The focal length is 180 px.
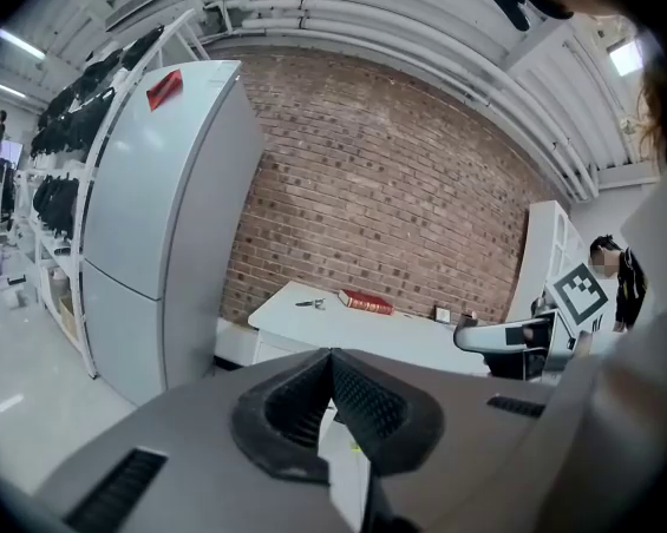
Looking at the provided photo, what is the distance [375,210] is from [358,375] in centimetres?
103.4

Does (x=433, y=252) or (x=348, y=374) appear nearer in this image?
(x=348, y=374)

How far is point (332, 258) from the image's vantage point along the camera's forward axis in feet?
3.361

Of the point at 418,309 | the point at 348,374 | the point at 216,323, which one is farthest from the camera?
the point at 418,309

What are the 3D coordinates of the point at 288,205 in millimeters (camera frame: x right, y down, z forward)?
(-258, -352, 975)

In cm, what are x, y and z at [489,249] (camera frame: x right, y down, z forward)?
(116.6, -12.2, 109.1)

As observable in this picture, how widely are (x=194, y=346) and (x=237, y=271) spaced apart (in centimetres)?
48.3

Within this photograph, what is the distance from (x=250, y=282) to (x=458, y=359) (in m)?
1.107

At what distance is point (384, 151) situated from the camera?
3.189 feet

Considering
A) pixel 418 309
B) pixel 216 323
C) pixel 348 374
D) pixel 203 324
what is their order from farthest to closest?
pixel 418 309 > pixel 216 323 > pixel 203 324 > pixel 348 374

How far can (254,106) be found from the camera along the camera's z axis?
879 millimetres

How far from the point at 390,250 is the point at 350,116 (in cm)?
90.5

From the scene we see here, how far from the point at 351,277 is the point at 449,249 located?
68.7cm

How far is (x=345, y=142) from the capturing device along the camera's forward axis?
952mm

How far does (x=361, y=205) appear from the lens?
100.1 centimetres

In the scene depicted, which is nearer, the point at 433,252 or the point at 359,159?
the point at 359,159

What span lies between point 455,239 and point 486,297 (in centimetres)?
56.5

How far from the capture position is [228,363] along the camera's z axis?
3.279 feet

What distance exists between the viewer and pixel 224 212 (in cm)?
72.3

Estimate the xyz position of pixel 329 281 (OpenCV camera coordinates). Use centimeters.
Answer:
(-2.1, 8.7, 103.8)

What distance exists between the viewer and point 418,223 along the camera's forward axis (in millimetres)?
1034

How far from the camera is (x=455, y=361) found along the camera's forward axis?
0.537 m

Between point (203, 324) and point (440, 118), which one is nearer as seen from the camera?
point (203, 324)
